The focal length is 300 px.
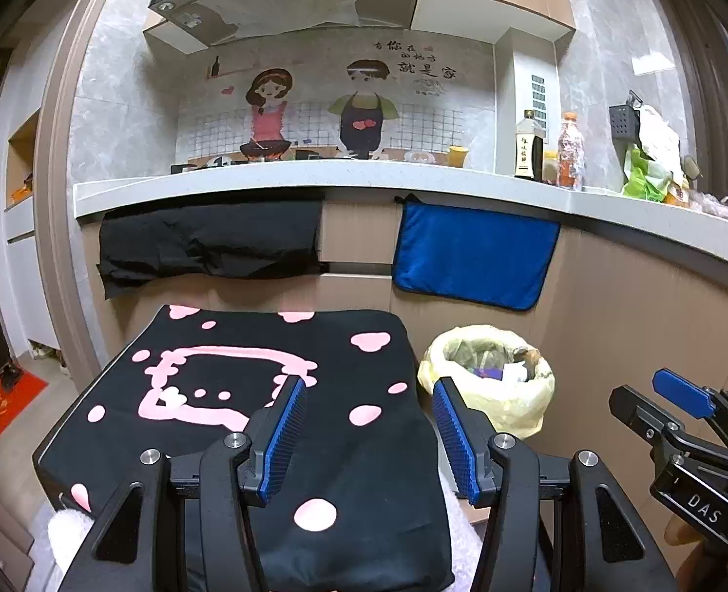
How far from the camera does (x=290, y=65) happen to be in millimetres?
932

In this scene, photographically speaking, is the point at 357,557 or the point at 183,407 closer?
the point at 357,557

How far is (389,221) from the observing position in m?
0.598

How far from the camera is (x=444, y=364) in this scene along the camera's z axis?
1.576 feet

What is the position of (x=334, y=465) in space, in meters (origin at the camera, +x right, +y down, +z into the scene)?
(-0.034, 0.193, 0.302)

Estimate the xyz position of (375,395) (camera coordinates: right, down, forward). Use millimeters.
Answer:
(16, 144, 420)

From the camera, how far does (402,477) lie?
0.940 ft

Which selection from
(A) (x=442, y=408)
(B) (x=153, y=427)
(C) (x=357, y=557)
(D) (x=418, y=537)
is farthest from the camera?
(B) (x=153, y=427)

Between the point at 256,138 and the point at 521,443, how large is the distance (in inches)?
50.44

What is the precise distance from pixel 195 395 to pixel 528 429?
542 mm

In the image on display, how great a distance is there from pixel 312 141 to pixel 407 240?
0.725 meters

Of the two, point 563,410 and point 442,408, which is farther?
point 563,410

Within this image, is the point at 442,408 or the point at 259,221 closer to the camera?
the point at 442,408

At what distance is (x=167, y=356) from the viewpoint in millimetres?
478

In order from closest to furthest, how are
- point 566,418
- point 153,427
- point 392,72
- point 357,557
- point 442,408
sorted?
point 442,408 < point 357,557 < point 153,427 < point 566,418 < point 392,72

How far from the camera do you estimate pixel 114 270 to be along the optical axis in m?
0.606

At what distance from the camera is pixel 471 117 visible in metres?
0.990

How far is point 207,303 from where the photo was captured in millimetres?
669

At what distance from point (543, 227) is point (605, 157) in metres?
0.411

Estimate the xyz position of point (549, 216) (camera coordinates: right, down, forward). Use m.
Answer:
(0.425, -0.185, 0.579)

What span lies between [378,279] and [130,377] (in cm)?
54.0

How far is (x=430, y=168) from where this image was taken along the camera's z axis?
535 mm

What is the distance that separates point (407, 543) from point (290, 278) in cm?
55.1
